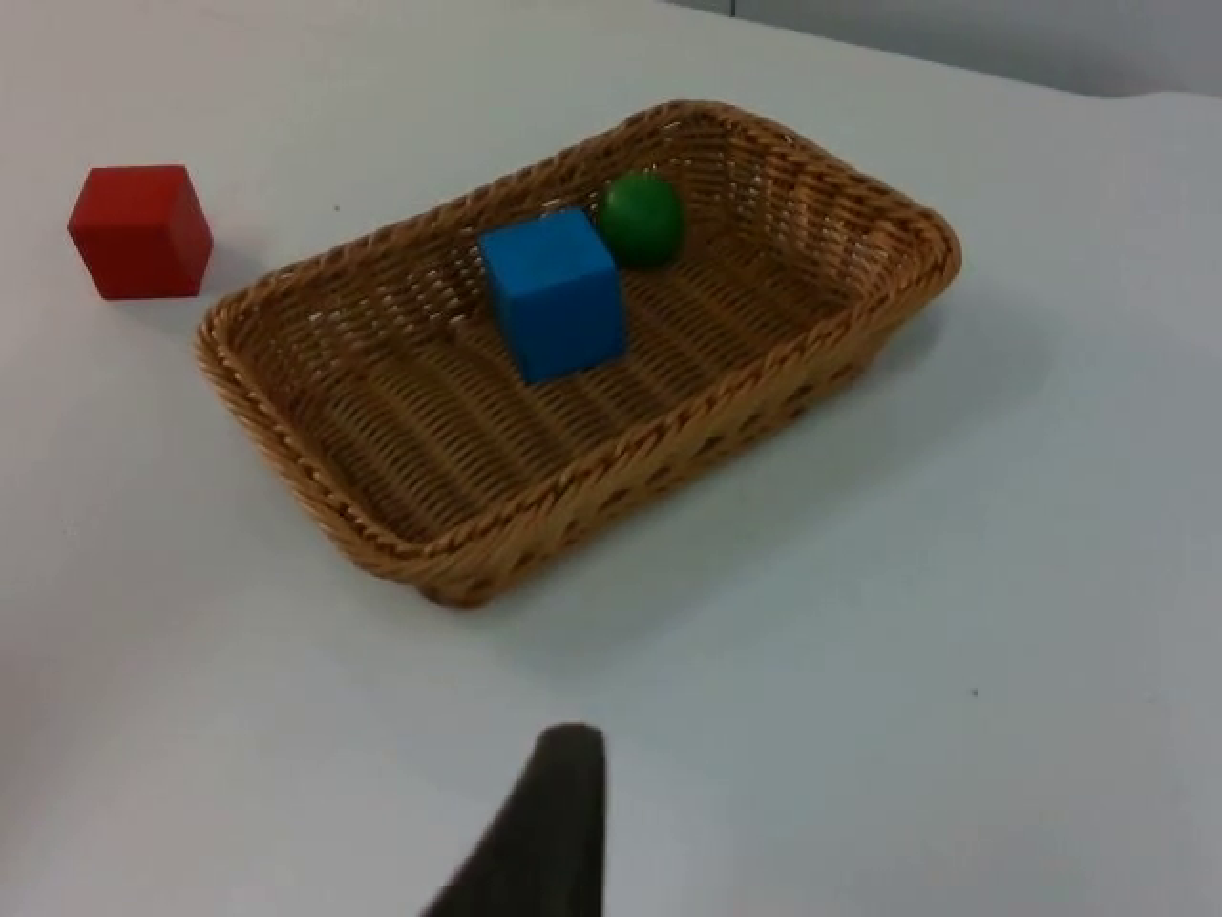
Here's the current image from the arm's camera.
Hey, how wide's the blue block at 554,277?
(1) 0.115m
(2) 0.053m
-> 2
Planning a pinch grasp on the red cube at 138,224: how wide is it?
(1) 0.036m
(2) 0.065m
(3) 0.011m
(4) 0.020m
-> 2
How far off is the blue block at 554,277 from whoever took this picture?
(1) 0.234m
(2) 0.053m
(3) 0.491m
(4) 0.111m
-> 3
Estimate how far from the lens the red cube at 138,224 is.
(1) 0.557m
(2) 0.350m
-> 1
